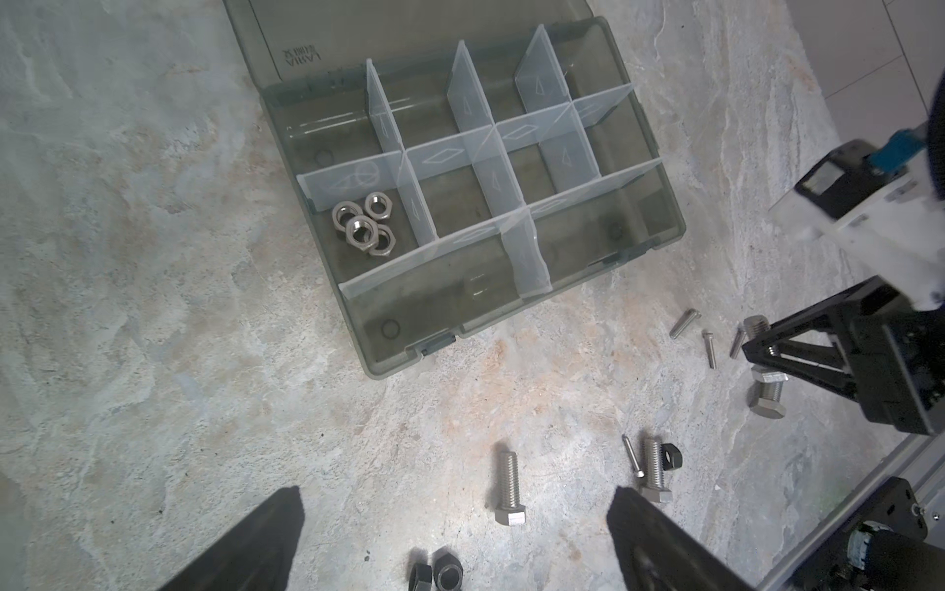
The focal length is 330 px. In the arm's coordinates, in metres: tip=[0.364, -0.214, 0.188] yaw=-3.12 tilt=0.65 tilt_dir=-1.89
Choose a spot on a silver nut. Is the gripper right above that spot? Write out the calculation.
Silver nut: at (362, 226)
Going straight down, the gripper lands at: (398, 413)
Gap right in the picture: about -0.033 m
Gap up in the picture: about 0.138 m
Picture right, in the arm's axes = (cos(yaw), sin(yaw)) = (cos(-3.12), sin(-3.12)) = (-1.000, -0.022)
Picture up, in the arm's axes = (-sin(yaw), cos(yaw)) = (0.022, -1.000)
Move = gap right * picture right + gap up * picture up = -0.033 * (-1.000, -0.022) + 0.138 * (0.022, -1.000) = (0.036, -0.137) m
Target = tip + move = (0.364, -0.214) + (0.036, -0.137) = (0.400, -0.351) m
Length of the move = sqrt(0.036^2 + (-0.137)^2) = 0.142 m
Lined up (within 0.02 m)? 0.142 >= 0.02, so no
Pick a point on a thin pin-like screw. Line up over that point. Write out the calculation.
Thin pin-like screw: at (690, 314)
Going straight down, the gripper lands at: (398, 413)
Gap right in the picture: about 0.300 m
Gap up in the picture: about 0.084 m
Picture right, in the arm's axes = (cos(yaw), sin(yaw)) = (cos(-3.12), sin(-3.12)) = (-1.000, -0.022)
Picture up, in the arm's axes = (-sin(yaw), cos(yaw)) = (0.022, -1.000)
Move = gap right * picture right + gap up * picture up = 0.300 * (-1.000, -0.022) + 0.084 * (0.022, -1.000) = (-0.298, -0.091) m
Target = tip + move = (0.364, -0.214) + (-0.298, -0.091) = (0.066, -0.305) m
Length of the move = sqrt((-0.298)^2 + (-0.091)^2) = 0.312 m
Lined up already (within 0.02 m)? 0.312 >= 0.02, so no
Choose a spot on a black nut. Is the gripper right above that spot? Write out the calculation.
Black nut: at (448, 569)
Going straight down, the gripper lands at: (398, 413)
Gap right in the picture: about 0.043 m
Gap up in the picture: about -0.115 m
Picture right, in the arm's axes = (cos(yaw), sin(yaw)) = (cos(-3.12), sin(-3.12)) = (-1.000, -0.022)
Picture up, in the arm's axes = (-sin(yaw), cos(yaw)) = (0.022, -1.000)
Move = gap right * picture right + gap up * picture up = 0.043 * (-1.000, -0.022) + (-0.115) * (0.022, -1.000) = (-0.046, 0.114) m
Target = tip + move = (0.364, -0.214) + (-0.046, 0.114) = (0.318, -0.100) m
Length of the move = sqrt((-0.046)^2 + 0.114^2) = 0.123 m
Lined up (within 0.02 m)? 0.123 >= 0.02, so no
